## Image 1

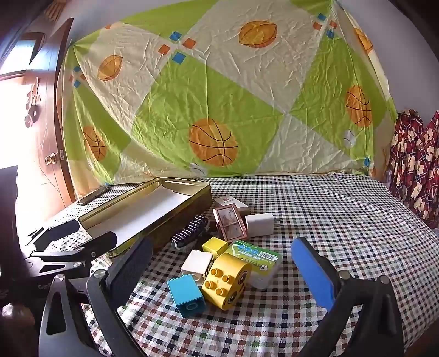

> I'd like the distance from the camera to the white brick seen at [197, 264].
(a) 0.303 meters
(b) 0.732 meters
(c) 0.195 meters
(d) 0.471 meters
c
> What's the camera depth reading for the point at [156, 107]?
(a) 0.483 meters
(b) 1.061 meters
a
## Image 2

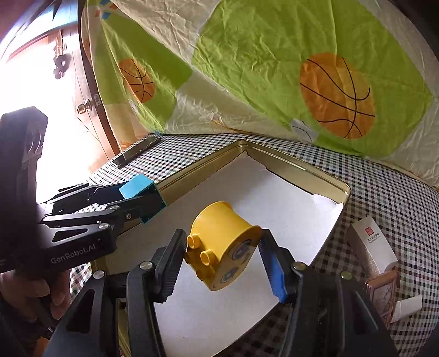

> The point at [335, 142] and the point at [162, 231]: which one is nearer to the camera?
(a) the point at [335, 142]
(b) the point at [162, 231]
b
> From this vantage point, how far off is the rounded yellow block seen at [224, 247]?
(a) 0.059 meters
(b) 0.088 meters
b
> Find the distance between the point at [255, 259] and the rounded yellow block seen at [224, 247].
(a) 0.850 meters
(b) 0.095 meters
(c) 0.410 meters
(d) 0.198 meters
b
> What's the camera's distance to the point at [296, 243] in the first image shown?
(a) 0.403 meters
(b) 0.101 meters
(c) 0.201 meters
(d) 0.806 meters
b
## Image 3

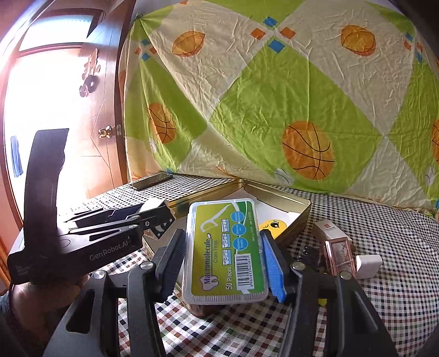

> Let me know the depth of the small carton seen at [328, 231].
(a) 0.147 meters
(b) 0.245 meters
b
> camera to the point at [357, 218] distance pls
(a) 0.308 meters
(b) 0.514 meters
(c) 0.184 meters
a
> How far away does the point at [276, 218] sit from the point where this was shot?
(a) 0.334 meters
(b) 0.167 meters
a
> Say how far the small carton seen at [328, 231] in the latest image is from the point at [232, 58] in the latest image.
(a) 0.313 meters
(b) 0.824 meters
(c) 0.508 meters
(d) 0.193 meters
c
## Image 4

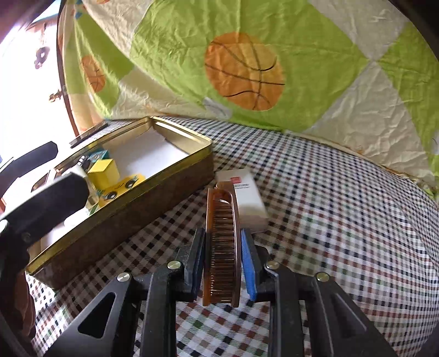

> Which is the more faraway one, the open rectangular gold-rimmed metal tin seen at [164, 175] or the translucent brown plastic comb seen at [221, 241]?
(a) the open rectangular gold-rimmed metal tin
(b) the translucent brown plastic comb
a
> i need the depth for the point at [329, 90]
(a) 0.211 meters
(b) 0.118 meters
a
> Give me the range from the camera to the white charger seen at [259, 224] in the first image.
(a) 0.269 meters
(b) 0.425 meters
a
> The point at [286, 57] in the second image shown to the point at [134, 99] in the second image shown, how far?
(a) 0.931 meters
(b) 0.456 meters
b
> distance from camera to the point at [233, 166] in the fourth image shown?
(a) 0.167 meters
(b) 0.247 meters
b
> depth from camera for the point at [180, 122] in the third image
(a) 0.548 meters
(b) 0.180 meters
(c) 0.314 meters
a
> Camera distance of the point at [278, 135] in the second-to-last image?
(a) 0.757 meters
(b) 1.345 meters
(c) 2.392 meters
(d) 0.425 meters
d
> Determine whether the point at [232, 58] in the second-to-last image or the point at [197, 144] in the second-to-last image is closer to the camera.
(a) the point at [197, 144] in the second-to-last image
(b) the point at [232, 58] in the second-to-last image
b
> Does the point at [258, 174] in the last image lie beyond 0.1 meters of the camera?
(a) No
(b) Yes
b
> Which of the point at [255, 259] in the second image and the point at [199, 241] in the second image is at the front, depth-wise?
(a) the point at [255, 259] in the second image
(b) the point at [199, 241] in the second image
b
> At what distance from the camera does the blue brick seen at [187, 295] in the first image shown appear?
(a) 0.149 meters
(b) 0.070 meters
a
